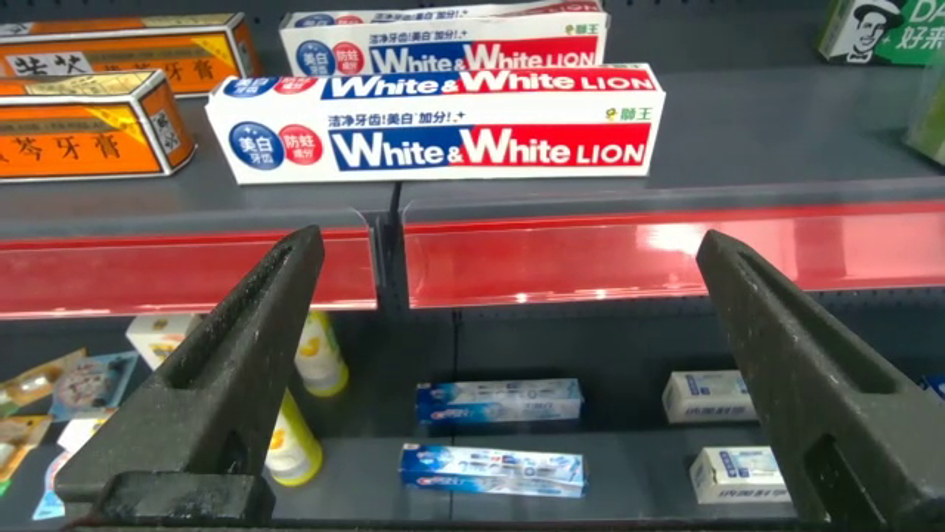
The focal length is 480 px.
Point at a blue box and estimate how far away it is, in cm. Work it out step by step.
Position in the image: (440, 467)
Endpoints: (400, 465), (586, 477)
Apparent span = sqrt((586 - 400)**2 + (477 - 465)**2) = 186 px
True span ~ 20.5 cm
Distance from the camera = focal length * true span / apparent span = 480 * 20.5 / 186 = 52.9 cm
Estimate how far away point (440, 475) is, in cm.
53.0
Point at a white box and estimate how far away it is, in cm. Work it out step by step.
Position in the image: (733, 472)
Endpoints: (738, 446), (740, 501)
Apparent span = sqrt((740 - 738)**2 + (501 - 446)**2) = 55 px
True span ~ 5.8 cm
Distance from the camera = focal length * true span / apparent span = 480 * 5.8 / 55 = 50.6 cm
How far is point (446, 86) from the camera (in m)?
0.218
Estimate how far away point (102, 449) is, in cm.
7.0
